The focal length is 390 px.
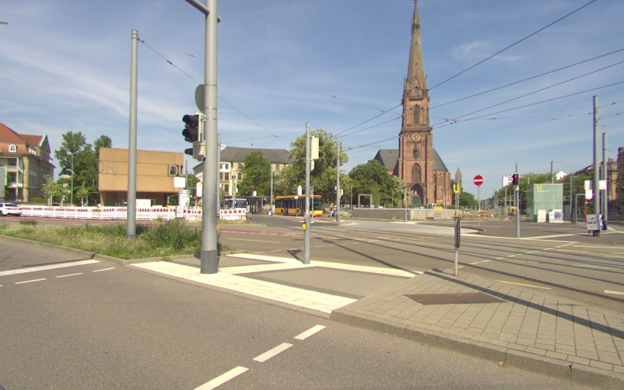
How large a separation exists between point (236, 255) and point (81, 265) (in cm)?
410

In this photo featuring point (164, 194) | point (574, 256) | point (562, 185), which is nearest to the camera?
point (574, 256)

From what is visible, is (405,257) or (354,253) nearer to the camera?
(405,257)

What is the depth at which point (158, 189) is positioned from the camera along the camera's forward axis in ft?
150

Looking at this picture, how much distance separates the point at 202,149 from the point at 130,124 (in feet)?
22.0

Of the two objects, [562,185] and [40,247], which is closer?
[40,247]

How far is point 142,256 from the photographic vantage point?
989cm

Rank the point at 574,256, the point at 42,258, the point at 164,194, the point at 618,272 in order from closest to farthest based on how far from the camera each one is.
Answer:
1. the point at 618,272
2. the point at 42,258
3. the point at 574,256
4. the point at 164,194

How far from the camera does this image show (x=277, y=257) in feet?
37.4

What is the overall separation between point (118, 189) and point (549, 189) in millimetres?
48087

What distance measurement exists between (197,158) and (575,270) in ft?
29.3

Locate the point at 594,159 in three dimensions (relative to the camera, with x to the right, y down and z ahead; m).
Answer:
(15.82, -1.93, 22.27)

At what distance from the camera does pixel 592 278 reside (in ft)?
26.3

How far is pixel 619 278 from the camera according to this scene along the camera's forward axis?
796cm

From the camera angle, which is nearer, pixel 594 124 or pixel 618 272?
pixel 618 272

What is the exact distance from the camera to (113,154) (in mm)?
43902

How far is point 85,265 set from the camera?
352 inches

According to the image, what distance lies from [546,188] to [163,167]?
4351 cm

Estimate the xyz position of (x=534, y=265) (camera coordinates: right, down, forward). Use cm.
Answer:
(556, 171, 986)

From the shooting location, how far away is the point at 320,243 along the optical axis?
52.1ft

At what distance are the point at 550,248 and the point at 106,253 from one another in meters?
14.7

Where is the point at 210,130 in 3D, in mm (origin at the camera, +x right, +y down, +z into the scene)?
(-2076, -1274, 7908)

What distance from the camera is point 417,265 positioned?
9.93 meters
